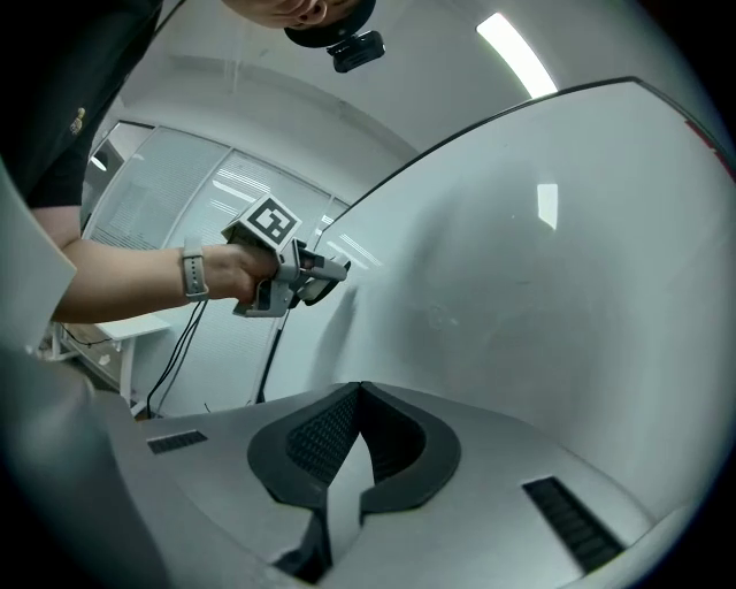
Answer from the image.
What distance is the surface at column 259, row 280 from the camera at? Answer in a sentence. The camera is separated from the surface at column 259, row 280 by 0.222 meters.
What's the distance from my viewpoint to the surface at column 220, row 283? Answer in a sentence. The camera is separated from the surface at column 220, row 283 by 0.184 meters.
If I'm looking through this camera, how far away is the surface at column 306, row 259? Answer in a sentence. Seen from the camera, the surface at column 306, row 259 lies at a depth of 0.264 meters.
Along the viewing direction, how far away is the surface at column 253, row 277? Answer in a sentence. From the lens, the surface at column 253, row 277 is about 0.215 meters away.
